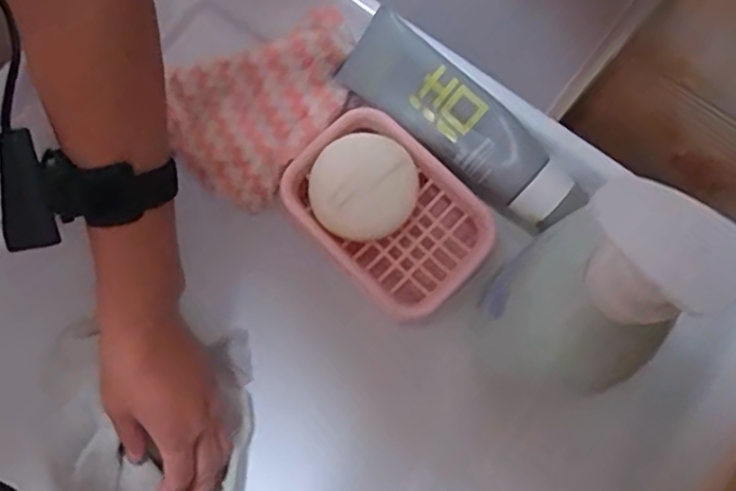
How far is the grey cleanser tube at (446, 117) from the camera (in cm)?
41.5
